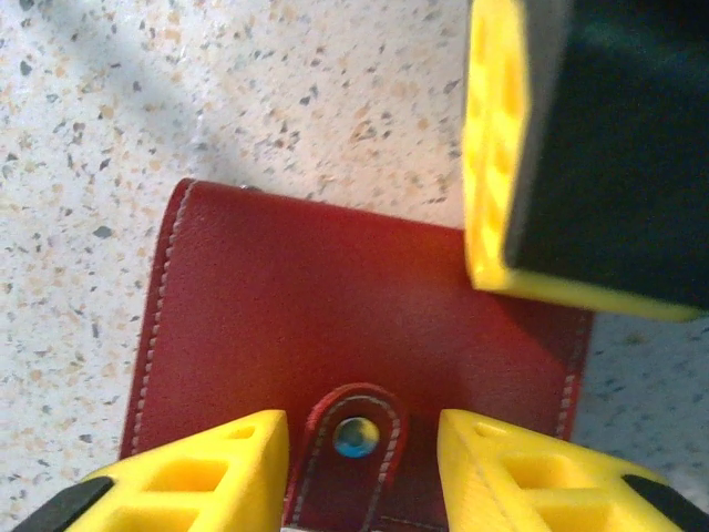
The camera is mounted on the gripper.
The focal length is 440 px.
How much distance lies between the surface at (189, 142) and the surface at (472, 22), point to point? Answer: approx. 3.0in
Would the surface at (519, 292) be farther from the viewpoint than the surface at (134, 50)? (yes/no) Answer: no
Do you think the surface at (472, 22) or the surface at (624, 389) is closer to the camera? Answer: the surface at (472, 22)
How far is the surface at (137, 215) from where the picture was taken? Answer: approx. 4.7in
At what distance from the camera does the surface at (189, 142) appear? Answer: approx. 4.6in
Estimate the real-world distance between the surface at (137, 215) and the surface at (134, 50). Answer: approx. 1.7in
